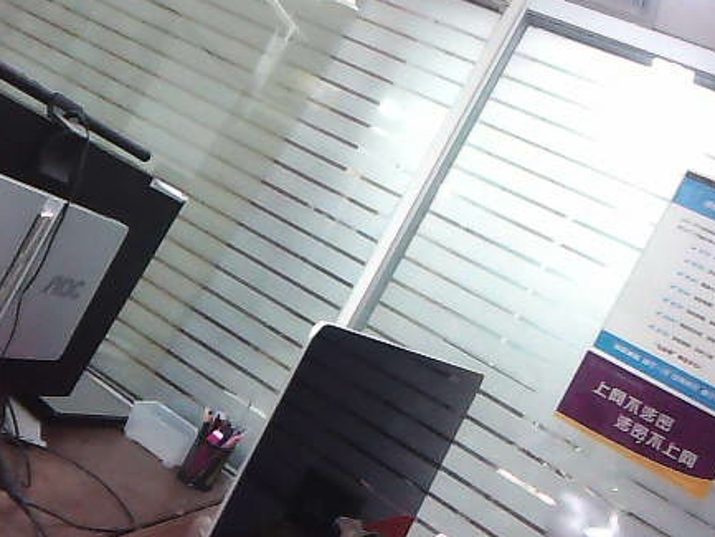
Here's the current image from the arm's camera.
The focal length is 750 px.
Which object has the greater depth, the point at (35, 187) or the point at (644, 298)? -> point at (644, 298)
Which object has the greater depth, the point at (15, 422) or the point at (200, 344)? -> point at (200, 344)
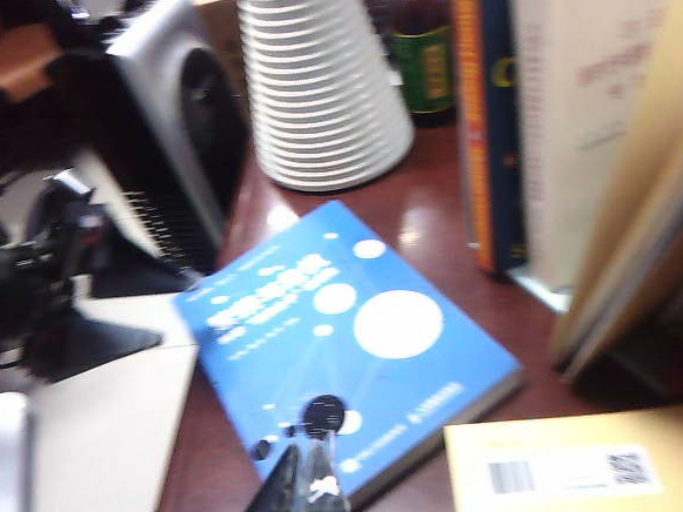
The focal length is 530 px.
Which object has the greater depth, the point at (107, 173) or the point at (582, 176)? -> point at (107, 173)
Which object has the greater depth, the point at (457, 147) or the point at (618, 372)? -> point at (457, 147)
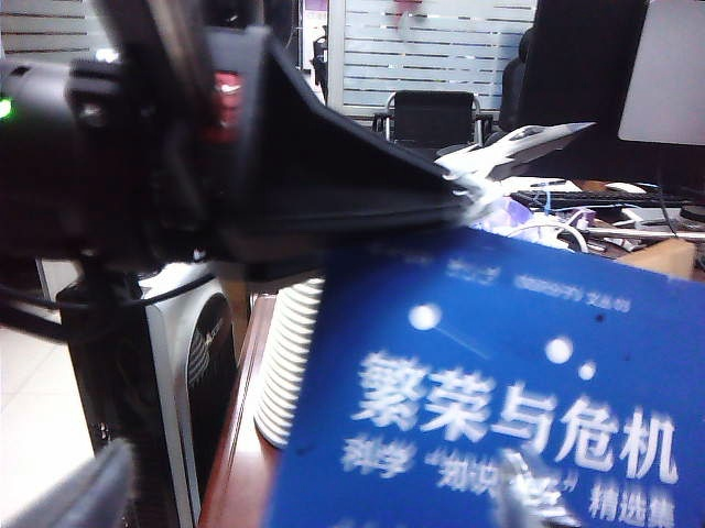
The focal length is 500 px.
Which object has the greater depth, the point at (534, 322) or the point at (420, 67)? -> point at (420, 67)
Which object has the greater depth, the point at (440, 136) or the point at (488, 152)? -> point at (440, 136)
